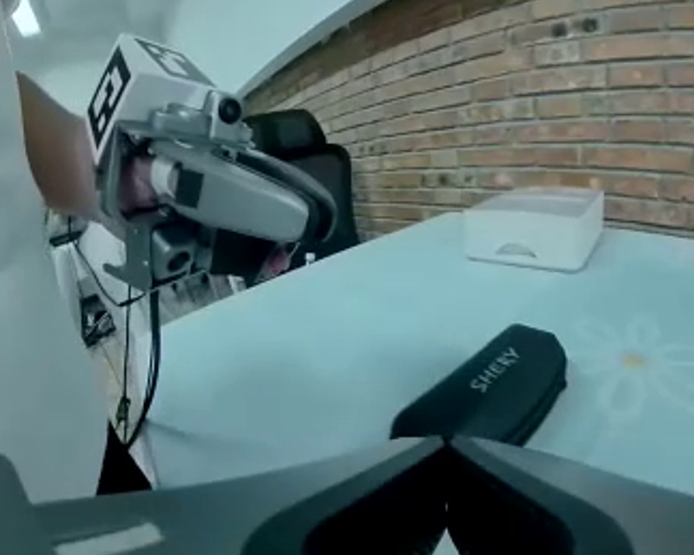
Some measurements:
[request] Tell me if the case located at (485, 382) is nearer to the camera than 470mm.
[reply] Yes
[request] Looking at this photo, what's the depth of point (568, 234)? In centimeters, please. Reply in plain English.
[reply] Looking through the camera, point (568, 234) is about 38.4cm away.
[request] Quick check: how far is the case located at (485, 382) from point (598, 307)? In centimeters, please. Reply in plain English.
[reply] The direct distance between the case located at (485, 382) and point (598, 307) works out to 23.8cm.
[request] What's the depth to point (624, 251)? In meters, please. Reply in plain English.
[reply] Relative to the camera, point (624, 251) sits at a depth of 0.414m.
